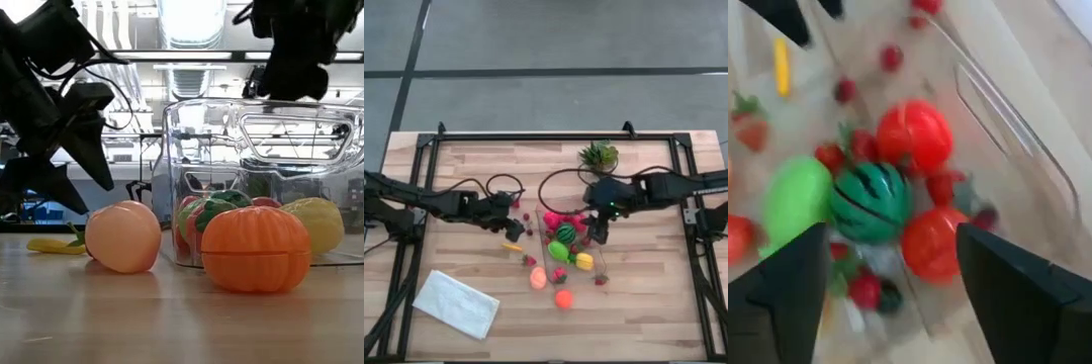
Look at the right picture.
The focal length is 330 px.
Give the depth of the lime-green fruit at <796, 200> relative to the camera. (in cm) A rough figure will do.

24 cm

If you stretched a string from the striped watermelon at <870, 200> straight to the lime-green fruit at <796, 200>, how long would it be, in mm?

62 mm

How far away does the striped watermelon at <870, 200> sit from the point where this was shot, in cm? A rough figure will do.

22 cm

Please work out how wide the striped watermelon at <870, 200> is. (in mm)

59 mm

